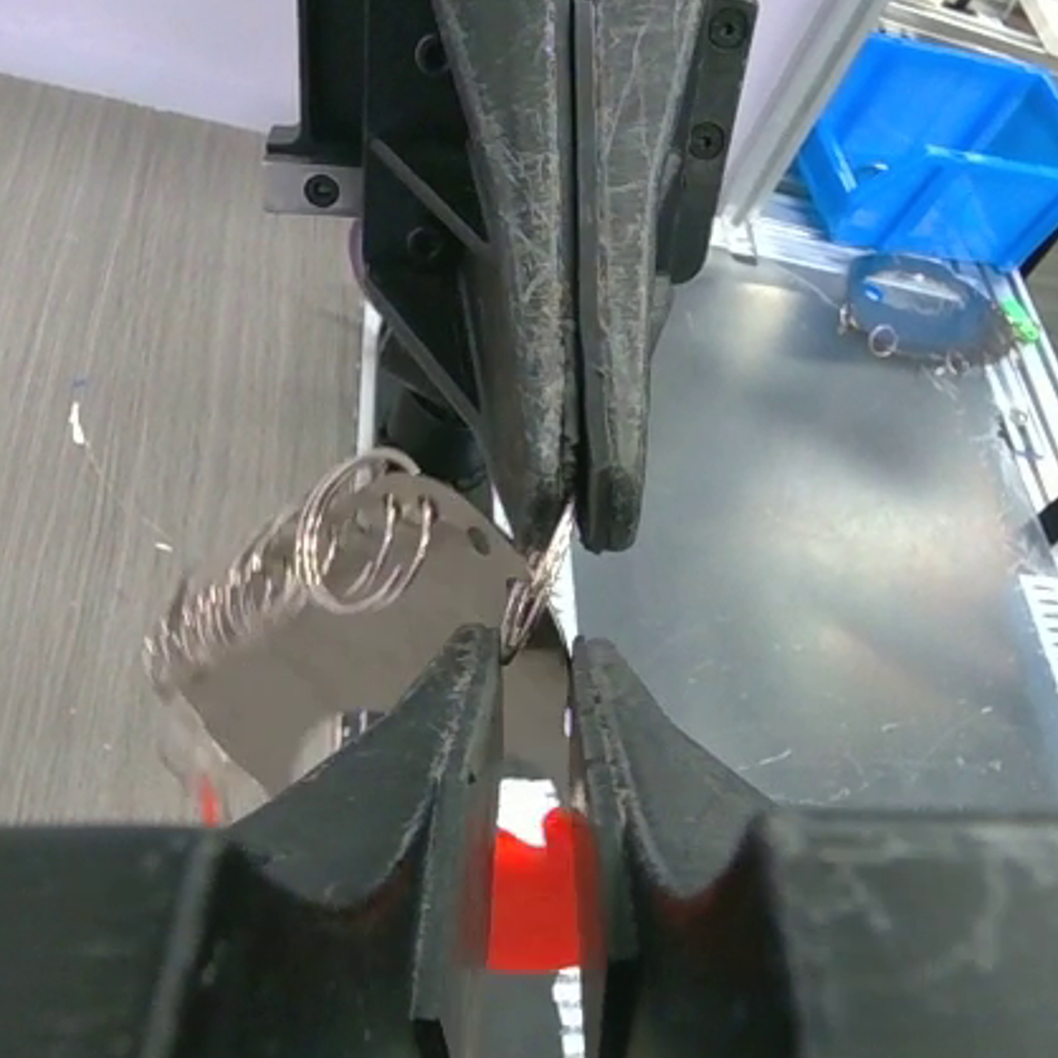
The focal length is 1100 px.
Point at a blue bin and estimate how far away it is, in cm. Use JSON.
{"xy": [952, 163], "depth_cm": 85.1}
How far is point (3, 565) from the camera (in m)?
0.532
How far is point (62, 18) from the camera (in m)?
0.719
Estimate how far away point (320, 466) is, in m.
0.625
